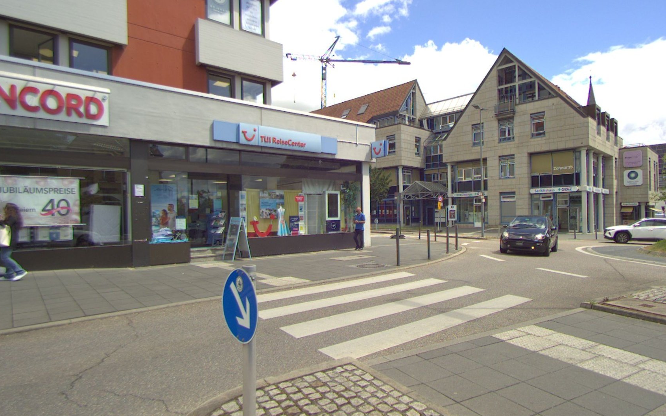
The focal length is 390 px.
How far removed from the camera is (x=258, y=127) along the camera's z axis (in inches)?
516

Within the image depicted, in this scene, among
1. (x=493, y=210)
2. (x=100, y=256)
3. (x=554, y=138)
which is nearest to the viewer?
(x=100, y=256)

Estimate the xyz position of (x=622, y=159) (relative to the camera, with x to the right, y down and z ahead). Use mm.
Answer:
(30187, -4878, 39399)

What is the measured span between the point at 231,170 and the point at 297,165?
10.4 feet

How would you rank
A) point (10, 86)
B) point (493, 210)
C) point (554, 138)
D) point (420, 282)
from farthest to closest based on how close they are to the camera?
point (493, 210), point (554, 138), point (10, 86), point (420, 282)

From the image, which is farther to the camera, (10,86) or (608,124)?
(608,124)

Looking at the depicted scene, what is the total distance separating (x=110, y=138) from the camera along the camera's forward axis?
36.4 feet

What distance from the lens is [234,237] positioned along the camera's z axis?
40.0ft

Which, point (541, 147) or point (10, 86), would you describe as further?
point (541, 147)

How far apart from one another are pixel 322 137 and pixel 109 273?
8.35 meters

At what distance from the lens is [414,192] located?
43.9m

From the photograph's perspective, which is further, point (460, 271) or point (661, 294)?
point (460, 271)

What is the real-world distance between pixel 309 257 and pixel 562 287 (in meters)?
7.26

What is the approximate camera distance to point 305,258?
12289 mm

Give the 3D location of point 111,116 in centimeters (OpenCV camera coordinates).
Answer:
(-589, -234, 1058)

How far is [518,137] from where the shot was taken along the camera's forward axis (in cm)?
3517

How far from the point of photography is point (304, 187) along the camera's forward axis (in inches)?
612

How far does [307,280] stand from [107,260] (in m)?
5.95

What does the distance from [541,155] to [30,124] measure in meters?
36.1

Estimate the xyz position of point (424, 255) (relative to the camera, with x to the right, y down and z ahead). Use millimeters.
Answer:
(2986, 1494, 12496)

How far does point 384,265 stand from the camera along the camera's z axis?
1041 cm

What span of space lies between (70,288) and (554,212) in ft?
120

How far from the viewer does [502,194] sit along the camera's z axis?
3652 cm
